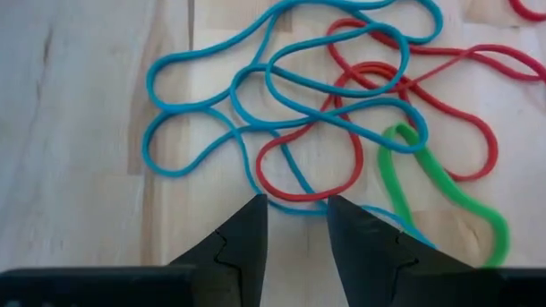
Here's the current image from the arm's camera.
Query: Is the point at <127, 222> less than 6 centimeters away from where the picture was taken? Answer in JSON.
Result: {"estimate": false}
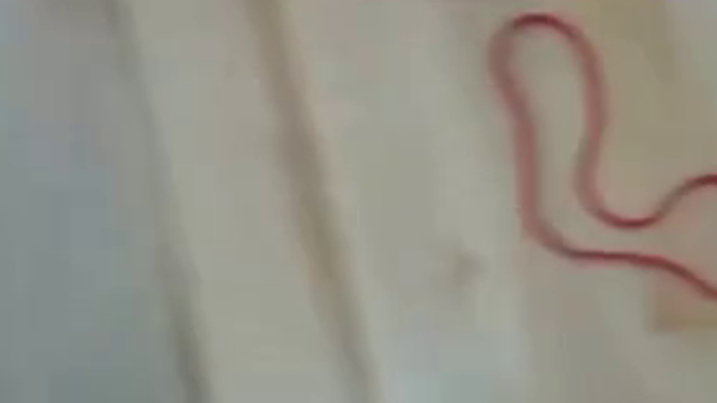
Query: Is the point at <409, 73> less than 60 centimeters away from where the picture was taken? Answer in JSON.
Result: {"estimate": true}
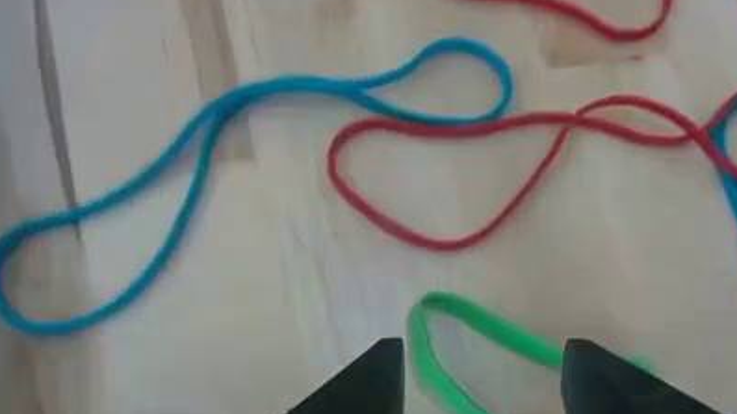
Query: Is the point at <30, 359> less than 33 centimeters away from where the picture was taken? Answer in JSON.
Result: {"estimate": true}
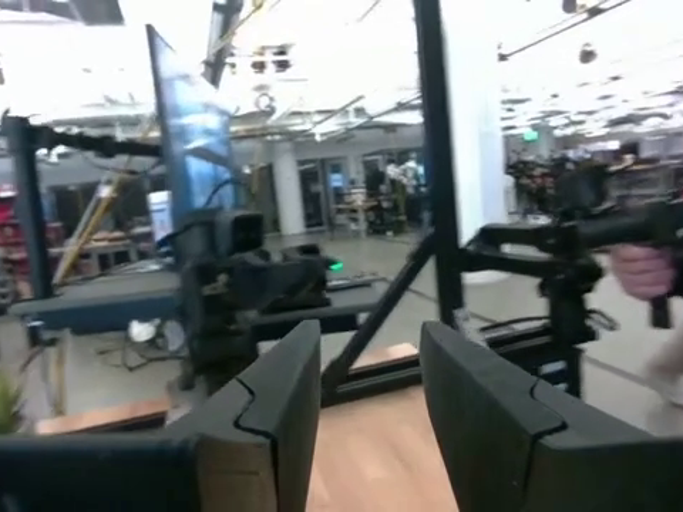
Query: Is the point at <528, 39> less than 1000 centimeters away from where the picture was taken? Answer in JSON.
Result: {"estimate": true}
